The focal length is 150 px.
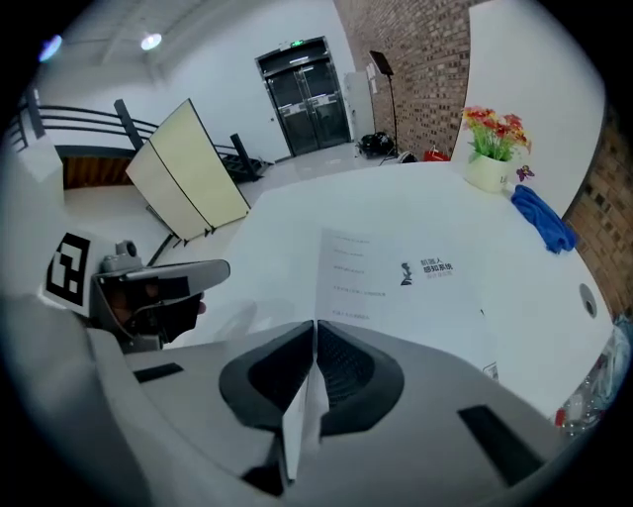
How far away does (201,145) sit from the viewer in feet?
4.483

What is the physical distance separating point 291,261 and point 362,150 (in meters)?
3.341

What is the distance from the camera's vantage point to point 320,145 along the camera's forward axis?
13.680ft

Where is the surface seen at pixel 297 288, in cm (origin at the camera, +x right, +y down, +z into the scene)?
(-2.8, 5.5, 20.3)

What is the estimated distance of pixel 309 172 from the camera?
2.918 m

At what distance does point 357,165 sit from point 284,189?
8.593 ft

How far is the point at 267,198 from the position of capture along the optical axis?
44.7 cm

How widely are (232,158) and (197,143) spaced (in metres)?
2.801

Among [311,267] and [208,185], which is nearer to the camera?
[311,267]

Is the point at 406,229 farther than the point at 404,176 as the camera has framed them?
No

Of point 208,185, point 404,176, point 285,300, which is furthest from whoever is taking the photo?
point 208,185

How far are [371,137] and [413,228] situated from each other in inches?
129.59

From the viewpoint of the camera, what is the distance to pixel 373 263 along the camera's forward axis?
0.190 meters

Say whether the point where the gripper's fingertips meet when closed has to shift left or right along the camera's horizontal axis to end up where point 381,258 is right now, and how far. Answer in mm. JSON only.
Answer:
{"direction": "right", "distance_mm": 93}

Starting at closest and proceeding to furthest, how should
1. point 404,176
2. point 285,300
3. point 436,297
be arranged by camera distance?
point 436,297 < point 285,300 < point 404,176

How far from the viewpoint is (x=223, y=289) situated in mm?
244

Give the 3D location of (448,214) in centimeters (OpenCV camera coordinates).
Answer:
(22.8, -6.1, 20.6)

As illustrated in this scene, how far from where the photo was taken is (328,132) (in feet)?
12.699

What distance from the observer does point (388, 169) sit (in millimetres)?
372

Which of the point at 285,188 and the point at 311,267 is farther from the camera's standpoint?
the point at 285,188

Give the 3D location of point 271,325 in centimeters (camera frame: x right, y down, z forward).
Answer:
(-5.9, 9.9, 17.8)

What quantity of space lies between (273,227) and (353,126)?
177.89 inches

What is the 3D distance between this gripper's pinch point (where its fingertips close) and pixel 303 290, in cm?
9.3

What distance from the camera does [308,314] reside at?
17.4 centimetres

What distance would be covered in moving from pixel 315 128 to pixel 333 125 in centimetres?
57.3

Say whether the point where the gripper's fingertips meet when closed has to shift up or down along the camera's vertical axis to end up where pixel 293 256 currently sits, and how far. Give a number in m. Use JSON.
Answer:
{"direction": "up", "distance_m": 0.041}

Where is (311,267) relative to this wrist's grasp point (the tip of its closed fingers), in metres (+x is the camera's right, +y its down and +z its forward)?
(-0.002, -0.026, 0.113)
